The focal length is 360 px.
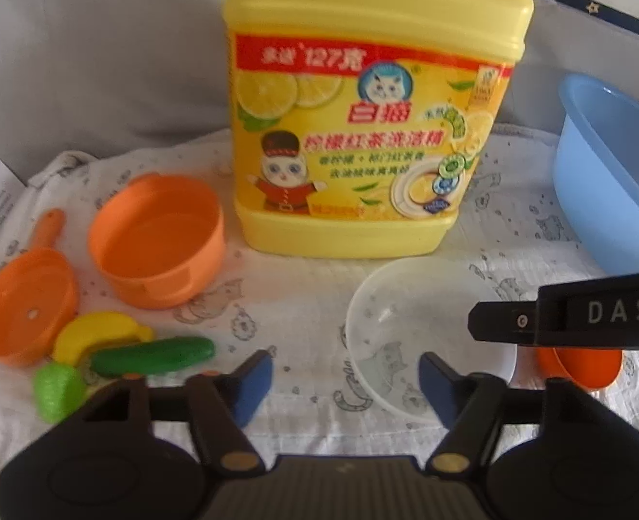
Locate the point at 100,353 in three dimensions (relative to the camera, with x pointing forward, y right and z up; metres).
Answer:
(0.171, -0.125, -0.051)

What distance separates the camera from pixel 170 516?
0.043 m

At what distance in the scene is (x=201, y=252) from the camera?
0.192 m

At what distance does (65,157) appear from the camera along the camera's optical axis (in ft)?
0.948

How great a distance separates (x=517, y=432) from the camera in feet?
0.534

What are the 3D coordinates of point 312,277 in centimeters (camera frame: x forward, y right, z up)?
(22.9, -0.4, -1.1)

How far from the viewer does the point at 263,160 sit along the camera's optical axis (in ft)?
0.600

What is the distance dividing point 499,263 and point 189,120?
0.998 ft

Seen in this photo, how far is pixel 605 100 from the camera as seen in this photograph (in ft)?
0.908

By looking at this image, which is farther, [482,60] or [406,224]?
[406,224]

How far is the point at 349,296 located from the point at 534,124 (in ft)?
0.940

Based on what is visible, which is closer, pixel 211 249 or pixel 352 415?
pixel 352 415

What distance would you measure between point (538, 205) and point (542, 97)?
0.411ft

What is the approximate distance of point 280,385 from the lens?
0.184m

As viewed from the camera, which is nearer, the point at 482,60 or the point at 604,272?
the point at 482,60

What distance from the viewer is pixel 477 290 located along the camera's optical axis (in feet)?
0.748

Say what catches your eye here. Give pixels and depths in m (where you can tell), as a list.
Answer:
- toy banana (100, 332): 0.176 m
- cucumber (152, 353): 0.177 m
- orange pot (157, 240): 0.231 m
- orange pan (27, 303)
- clear plastic bowl (413, 327)
- tall yellow detergent jug (369, 120): 0.162 m

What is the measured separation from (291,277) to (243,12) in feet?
0.513
